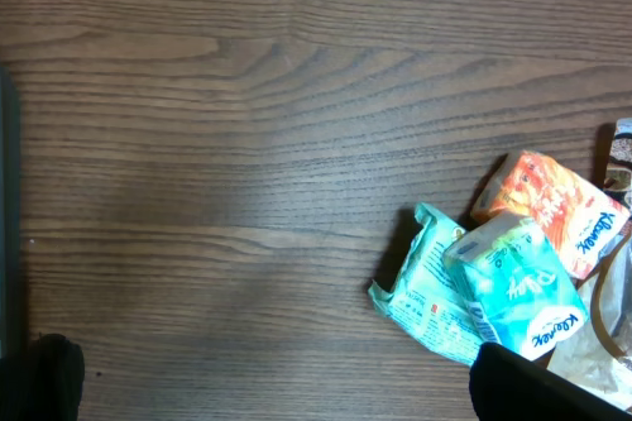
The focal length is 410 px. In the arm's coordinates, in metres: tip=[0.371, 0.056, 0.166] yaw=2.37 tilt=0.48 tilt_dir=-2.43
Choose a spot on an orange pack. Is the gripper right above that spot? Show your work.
Orange pack: at (534, 189)
Spot straight below the gripper: (259, 271)
Offset right in the picture ≈ 0.168 m
Offset up in the picture ≈ 0.055 m
Picture right, in the arm's axes = (cos(yaw), sin(yaw)) = (cos(2.37), sin(2.37)) = (-0.717, 0.697)
Picture up, in the arm's axes = (-sin(yaw), cos(yaw)) = (-0.697, -0.717)
Move = offset right × picture right + offset up × picture up = 0.168 × (-0.717, 0.697) + 0.055 × (-0.697, -0.717) = (-0.159, 0.078) m
Target = tip + move = (0.371, 0.056) + (-0.159, 0.078) = (0.212, 0.134) m
Distance to move = √((-0.159)² + 0.078²) = 0.177 m
Lined up (within 0.02 m)? 0.177 ≥ 0.02, so no
